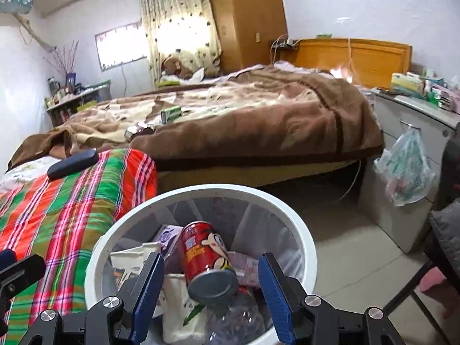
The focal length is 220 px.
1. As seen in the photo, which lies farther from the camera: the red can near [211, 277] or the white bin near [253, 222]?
white bin
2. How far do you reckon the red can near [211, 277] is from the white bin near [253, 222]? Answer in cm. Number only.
11.8
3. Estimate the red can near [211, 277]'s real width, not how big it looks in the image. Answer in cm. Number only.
4.5
